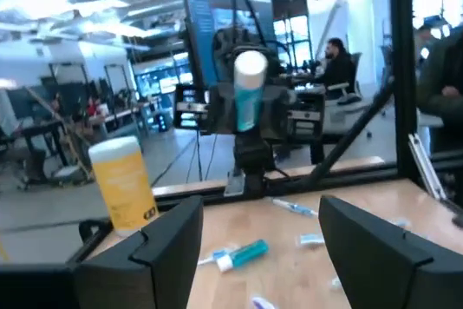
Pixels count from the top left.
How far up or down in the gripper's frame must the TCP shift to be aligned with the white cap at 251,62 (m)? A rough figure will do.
Up 0.05 meters.

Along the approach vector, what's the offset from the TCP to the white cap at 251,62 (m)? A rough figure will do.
Approximately 0.12 meters.

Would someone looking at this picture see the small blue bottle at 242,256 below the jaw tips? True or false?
True.

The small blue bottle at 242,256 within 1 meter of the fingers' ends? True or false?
True.

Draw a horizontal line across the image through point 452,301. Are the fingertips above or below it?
Above.

